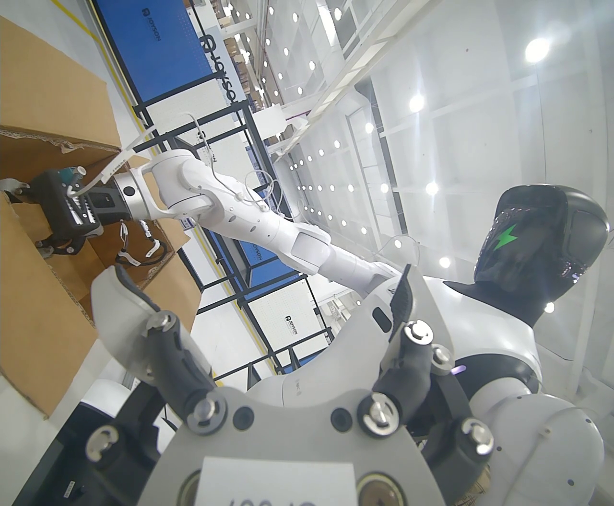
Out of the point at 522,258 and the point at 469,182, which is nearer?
the point at 522,258

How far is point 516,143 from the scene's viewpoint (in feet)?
13.338

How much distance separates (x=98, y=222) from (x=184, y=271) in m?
0.285

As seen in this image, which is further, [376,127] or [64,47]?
[376,127]

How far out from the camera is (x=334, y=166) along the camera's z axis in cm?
684.9

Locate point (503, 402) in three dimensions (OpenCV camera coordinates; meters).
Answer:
(0.275, 0.190, 0.276)

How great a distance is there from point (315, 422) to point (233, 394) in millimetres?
24

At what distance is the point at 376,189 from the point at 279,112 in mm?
3246

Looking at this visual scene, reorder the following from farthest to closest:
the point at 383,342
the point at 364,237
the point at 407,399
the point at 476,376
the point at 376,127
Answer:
the point at 364,237 → the point at 376,127 → the point at 383,342 → the point at 476,376 → the point at 407,399

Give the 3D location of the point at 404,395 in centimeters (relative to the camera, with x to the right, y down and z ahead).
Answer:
(3.2, 4.0, 6.4)

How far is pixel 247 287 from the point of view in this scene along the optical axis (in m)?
1.190

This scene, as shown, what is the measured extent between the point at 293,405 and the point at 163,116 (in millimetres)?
3345

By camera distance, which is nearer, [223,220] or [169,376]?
[169,376]

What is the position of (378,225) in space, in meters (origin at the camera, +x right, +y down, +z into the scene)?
(2.422, -0.902, 6.504)

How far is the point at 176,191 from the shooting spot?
1.141ft

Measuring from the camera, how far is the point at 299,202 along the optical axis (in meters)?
7.380

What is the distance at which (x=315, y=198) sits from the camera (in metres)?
7.374

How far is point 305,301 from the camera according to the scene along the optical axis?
3622mm

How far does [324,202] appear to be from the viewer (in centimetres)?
737.3

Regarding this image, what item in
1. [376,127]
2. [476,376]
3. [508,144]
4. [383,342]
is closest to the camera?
[476,376]

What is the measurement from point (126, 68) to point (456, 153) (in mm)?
5529

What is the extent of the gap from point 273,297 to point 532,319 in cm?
327.1

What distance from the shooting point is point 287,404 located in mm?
450
